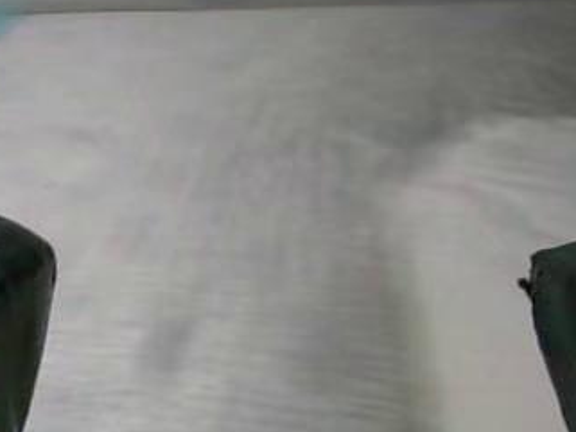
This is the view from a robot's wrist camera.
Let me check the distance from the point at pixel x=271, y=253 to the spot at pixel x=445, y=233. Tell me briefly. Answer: About 0.261 m, straight-line.
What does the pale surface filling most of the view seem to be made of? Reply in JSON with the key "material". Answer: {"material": "possibly fabric, but too blurry to be sure"}
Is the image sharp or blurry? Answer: The image is rather blurry, with little fine detail.
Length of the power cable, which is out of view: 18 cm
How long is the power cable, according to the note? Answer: The note gives the power cable's length as 18 cm.
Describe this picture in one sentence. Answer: Two dark gripper fingers reach in from the left and right edges over a pale grey-white surface with soft shadows on it.
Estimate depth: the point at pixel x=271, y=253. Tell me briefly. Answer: It's 0.802 m away.
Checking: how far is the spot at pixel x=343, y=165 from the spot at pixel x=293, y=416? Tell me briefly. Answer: Looks like 0.409 m.
